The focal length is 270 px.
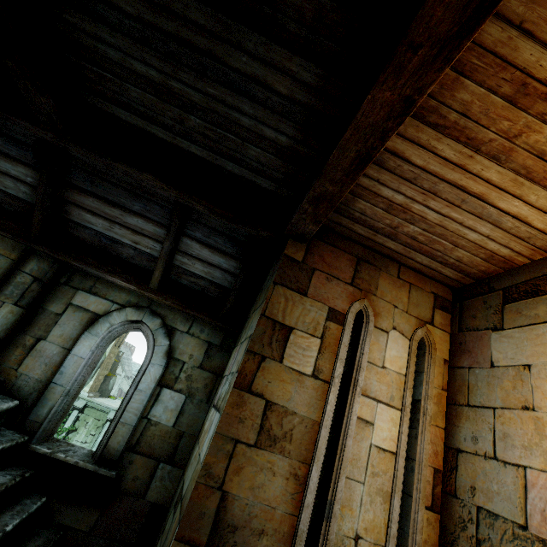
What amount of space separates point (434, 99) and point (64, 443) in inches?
236

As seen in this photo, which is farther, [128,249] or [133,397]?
[128,249]

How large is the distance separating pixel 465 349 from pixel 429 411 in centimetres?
92

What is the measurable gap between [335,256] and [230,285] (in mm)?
1761

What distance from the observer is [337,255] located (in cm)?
378

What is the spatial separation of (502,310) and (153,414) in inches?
191

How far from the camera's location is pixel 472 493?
8.94 feet

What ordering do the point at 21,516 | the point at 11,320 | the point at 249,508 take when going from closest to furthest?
1. the point at 249,508
2. the point at 21,516
3. the point at 11,320

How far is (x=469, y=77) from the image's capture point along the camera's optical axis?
75.8 inches

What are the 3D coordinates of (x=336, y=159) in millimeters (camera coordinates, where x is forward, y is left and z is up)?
(2420, -556, 1010)

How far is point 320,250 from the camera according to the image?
12.3 feet

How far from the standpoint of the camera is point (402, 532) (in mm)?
2854

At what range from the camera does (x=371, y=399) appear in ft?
10.4

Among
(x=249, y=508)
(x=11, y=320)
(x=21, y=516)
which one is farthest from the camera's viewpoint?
(x=11, y=320)

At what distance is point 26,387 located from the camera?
3.79 metres

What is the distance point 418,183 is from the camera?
2.77 m

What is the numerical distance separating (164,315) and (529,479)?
4.74 metres

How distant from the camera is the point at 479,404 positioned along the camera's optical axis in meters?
3.03

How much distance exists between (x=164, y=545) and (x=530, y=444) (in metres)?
3.54

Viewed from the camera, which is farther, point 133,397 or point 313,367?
point 133,397

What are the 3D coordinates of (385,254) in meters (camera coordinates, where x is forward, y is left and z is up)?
(3.93, -1.60, 0.28)

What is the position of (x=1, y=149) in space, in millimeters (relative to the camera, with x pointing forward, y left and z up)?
(3875, 3857, 1762)

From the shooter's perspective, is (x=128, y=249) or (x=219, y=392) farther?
(x=128, y=249)
